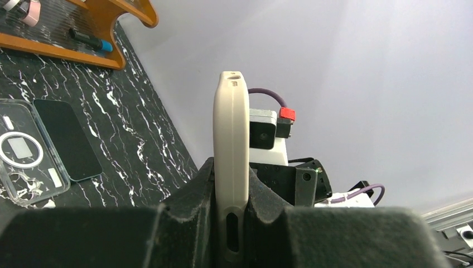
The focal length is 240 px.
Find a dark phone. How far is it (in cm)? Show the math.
Location: (56, 114)
Edge pixels: (49, 100), (88, 178)
Apparent size = sqrt((88 - 49)^2 + (178 - 100)^2) = 87 px
True size: about 14.7 cm
Depth = focal length * true size / apparent size = 240 * 14.7 / 87 = 40.6 cm
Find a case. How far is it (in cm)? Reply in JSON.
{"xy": [33, 173], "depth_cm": 32.7}
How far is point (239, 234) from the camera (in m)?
0.091
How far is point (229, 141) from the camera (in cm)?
8.4
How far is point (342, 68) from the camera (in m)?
0.706
